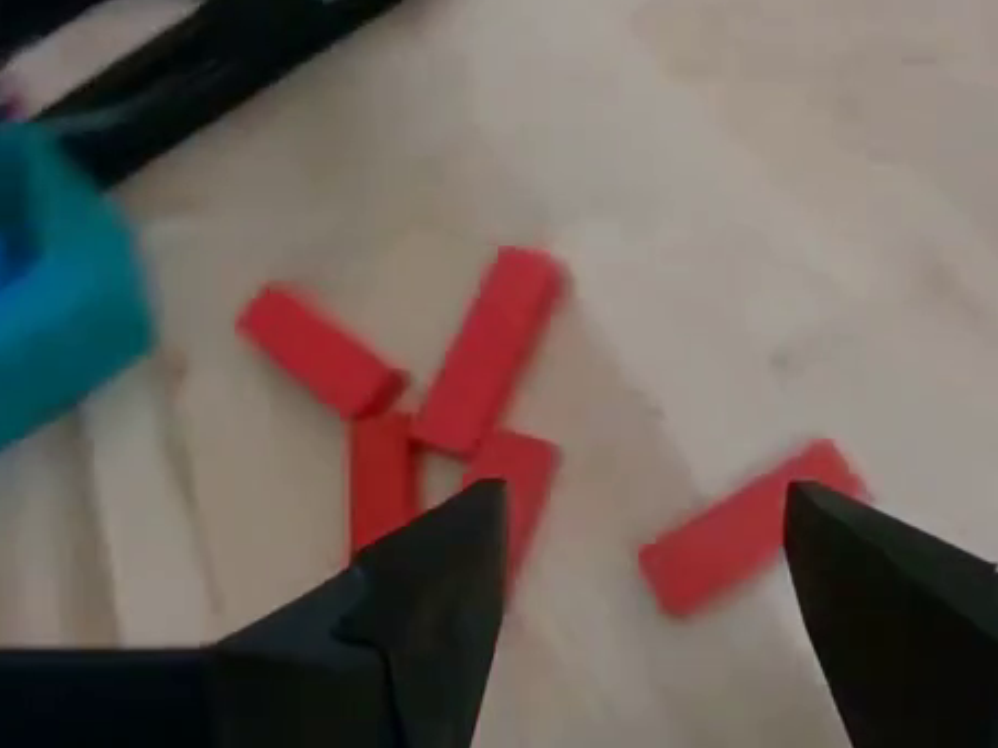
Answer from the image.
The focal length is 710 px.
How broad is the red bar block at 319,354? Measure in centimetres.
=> 2.9 cm
